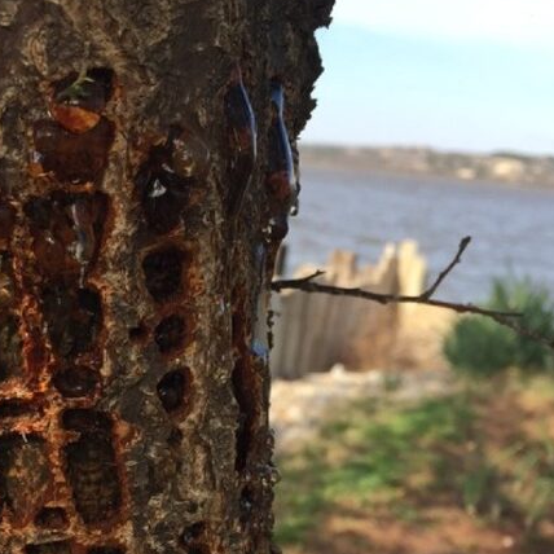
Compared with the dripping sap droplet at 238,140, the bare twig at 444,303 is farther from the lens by 88 millimeters.
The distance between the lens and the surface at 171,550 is 458 millimeters.
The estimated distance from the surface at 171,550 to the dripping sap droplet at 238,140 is 108 millimeters.
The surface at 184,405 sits 449 millimeters from the camera.
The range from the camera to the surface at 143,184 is 428 millimeters.
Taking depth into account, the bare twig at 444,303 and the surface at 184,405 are 119 millimeters apart.
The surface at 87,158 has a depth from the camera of 424 millimeters.
